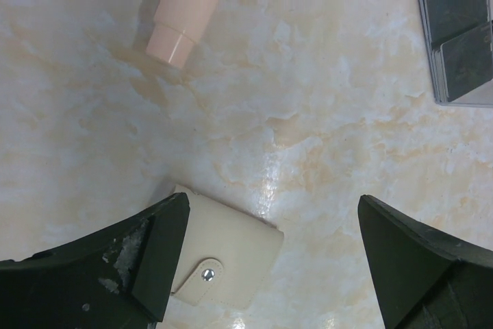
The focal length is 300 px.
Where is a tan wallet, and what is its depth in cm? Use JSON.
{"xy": [231, 247], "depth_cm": 23.9}
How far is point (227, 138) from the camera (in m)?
0.237
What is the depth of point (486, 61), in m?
0.307
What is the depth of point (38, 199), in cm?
19.6
